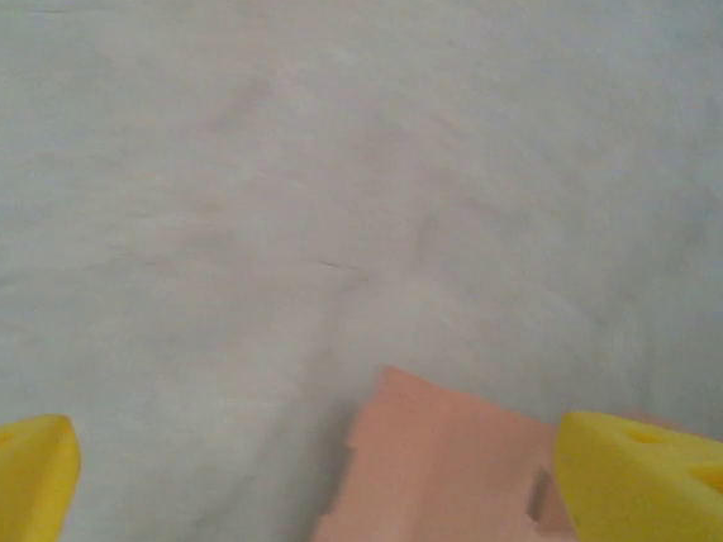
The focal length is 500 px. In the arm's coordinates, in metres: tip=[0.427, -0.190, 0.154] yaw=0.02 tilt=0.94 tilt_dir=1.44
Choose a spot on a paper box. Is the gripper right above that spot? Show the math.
Paper box: at (445, 466)
Where the gripper would land: (253, 477)
Offset right in the picture ~ 0.088 m
Offset up in the picture ~ 0.005 m
Picture right, in the arm's axes = (cos(yaw), sin(yaw)) = (cos(0.02), sin(0.02)) = (1.000, 0.020)
Picture up, in the arm's axes = (-sin(yaw), cos(yaw)) = (-0.020, 1.000)
Move = offset right * picture right + offset up * picture up = 0.088 * (1.000, 0.020) + 0.005 * (-0.020, 1.000) = (0.088, 0.007) m
New position = tip + move = (0.427, -0.190) + (0.088, 0.007) = (0.515, -0.183) m
Length of the move = sqrt(0.088**2 + 0.007**2) = 0.088 m
Lined up (within 0.02 m)? 0.088 >= 0.02, so no
